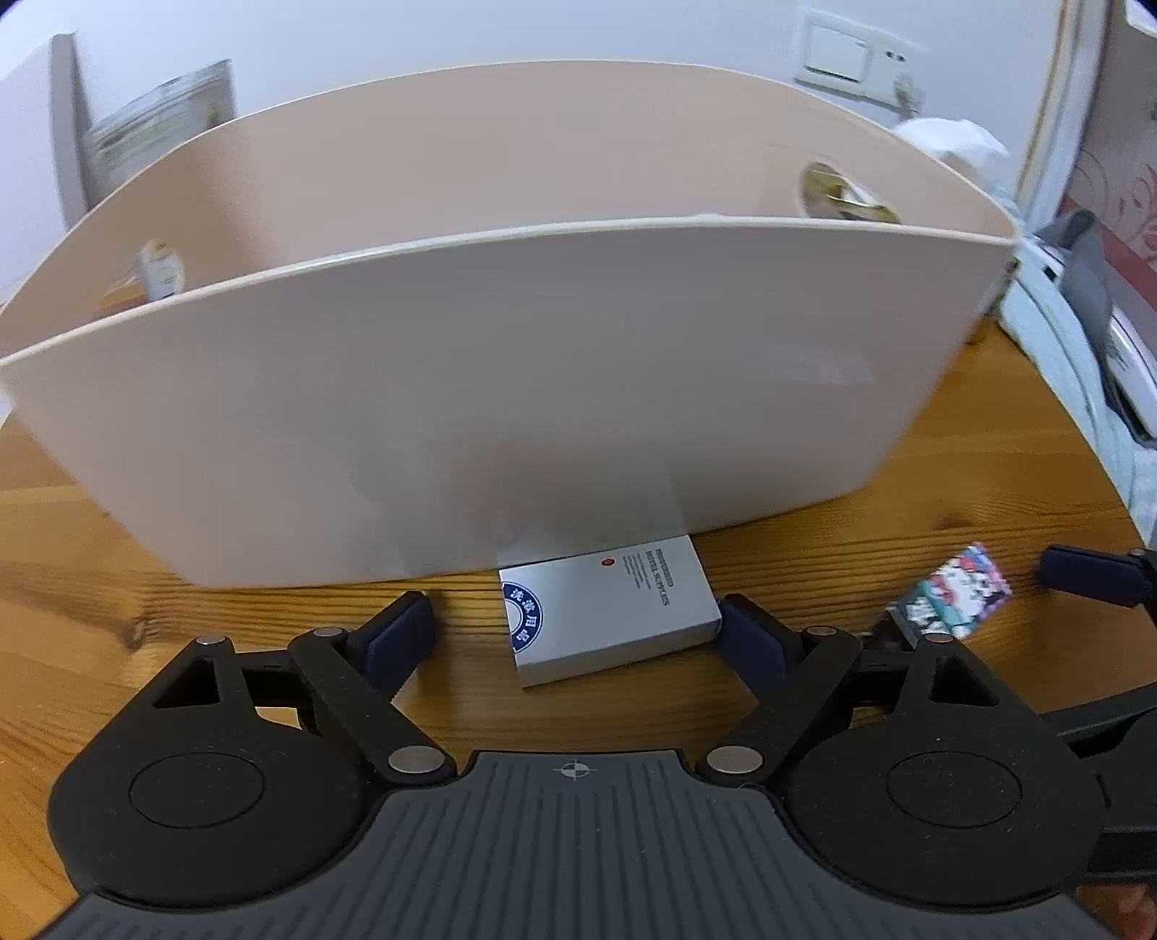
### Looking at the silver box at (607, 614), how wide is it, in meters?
0.034 meters

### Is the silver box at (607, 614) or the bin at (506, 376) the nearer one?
The bin

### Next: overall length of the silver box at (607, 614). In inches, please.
2.3 inches

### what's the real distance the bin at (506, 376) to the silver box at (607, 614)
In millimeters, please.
78 millimeters

